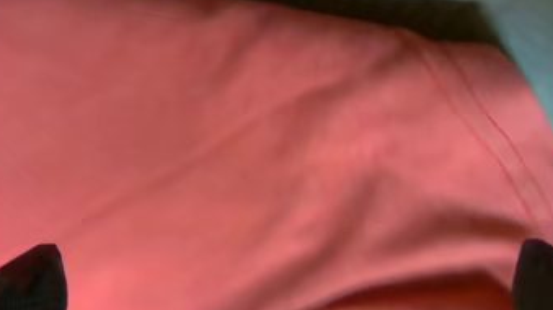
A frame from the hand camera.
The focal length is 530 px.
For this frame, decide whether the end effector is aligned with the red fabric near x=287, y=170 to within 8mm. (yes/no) No
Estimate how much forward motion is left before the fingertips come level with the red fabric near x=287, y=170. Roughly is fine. 66mm
